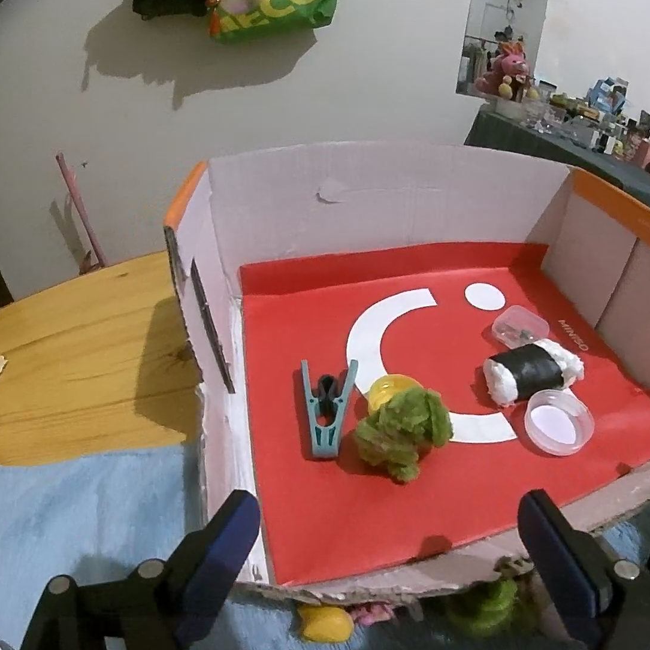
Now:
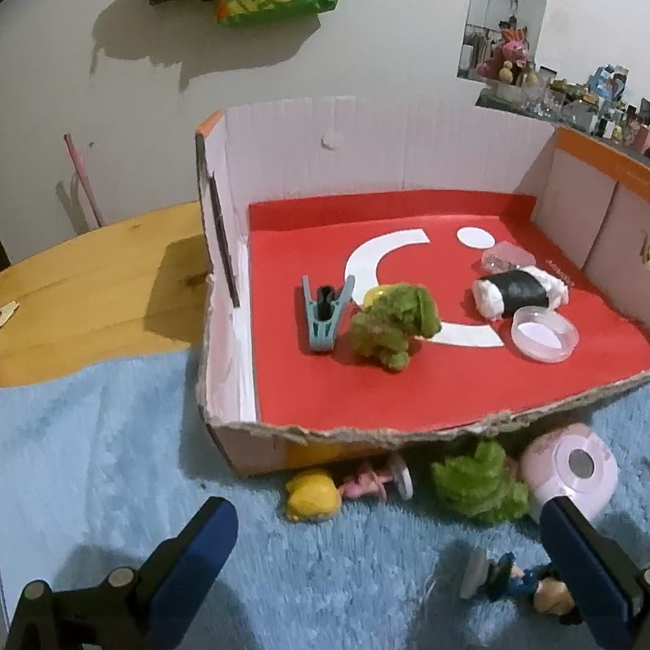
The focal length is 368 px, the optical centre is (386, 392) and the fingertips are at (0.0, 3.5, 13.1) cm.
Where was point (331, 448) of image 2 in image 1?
[343, 603]
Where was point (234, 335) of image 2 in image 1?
[231, 434]
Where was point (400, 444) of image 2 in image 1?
[413, 601]
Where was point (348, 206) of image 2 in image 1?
[350, 265]
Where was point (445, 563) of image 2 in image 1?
out of view
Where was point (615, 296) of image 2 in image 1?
[631, 362]
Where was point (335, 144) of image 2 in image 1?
[333, 197]
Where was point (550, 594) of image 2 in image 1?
out of view
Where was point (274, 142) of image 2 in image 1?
[265, 197]
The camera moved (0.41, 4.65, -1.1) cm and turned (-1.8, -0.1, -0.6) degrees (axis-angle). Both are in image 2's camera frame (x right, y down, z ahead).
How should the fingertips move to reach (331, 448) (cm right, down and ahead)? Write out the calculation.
Match in image 1: (343, 603)
Lens distortion: too large to triangulate
Estimated depth ≈ 12.6 cm
Right of the camera = (x − centre x) × depth / focal length = (331 − 386) × 12.6 / 368 = -1.9 cm
Down from the camera = (y − centre y) × depth / focal length = (448 − 392) × 12.6 / 368 = 1.9 cm
From the fingertips = (right, down, depth) − fingertips = (-1.9, 1.9, 12.6) − (0.0, 3.5, 13.1) = (-1.9, -1.6, -0.5) cm
Is that point where the fingertips would close? maybe
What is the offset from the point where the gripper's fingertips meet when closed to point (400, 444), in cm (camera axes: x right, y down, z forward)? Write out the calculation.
Match in image 1: (413, 601)
Lens distortion: too large to triangulate
Estimated depth ≈ 11.6 cm
Right of the camera = (x − centre x) × depth / focal length = (400 − 386) × 11.6 / 368 = 0.4 cm
Down from the camera = (y − centre y) × depth / focal length = (444 − 392) × 11.6 / 368 = 1.6 cm
From the fingertips = (right, down, depth) − fingertips = (0.4, 1.6, 11.6) − (0.0, 3.5, 13.1) = (0.4, -1.9, -1.5) cm
Is that point where the fingertips would close? no
